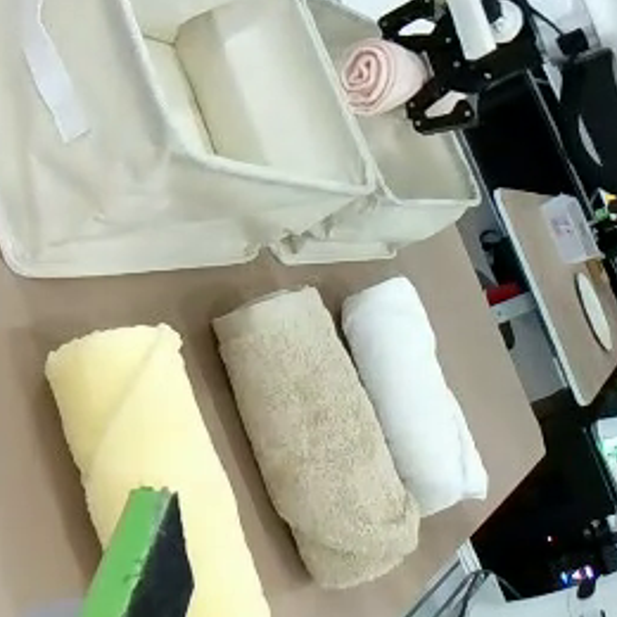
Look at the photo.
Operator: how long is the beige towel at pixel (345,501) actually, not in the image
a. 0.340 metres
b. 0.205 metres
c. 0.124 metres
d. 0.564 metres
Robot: b. 0.205 metres
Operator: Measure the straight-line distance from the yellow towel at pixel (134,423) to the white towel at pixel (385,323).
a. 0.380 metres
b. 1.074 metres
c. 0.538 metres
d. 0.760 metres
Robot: a. 0.380 metres
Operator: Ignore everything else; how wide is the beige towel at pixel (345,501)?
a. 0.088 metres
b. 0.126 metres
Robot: a. 0.088 metres
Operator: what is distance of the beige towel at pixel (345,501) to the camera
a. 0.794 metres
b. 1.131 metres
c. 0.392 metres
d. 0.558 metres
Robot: d. 0.558 metres
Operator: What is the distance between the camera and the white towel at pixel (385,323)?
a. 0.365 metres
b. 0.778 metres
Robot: b. 0.778 metres
